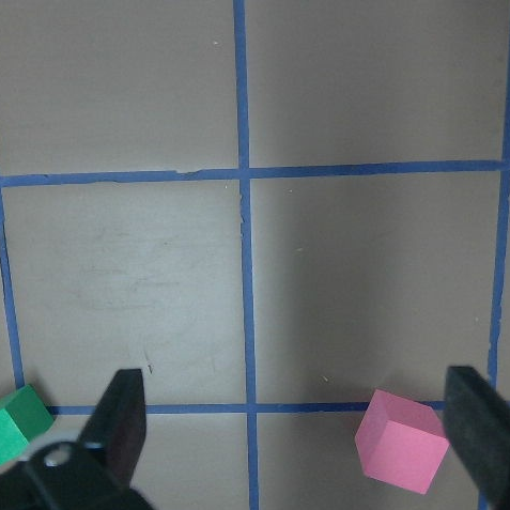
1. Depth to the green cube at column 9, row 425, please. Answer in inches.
18.4
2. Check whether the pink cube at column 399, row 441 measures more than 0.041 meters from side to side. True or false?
True
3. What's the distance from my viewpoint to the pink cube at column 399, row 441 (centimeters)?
44.4
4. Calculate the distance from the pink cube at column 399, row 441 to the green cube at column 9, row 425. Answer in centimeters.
36.0
